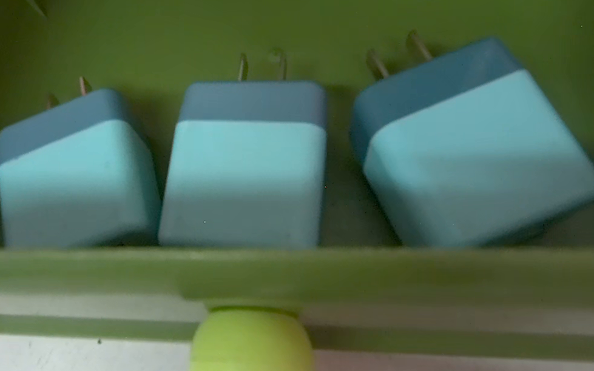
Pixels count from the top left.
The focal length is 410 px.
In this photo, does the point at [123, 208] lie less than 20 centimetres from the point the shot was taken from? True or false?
true
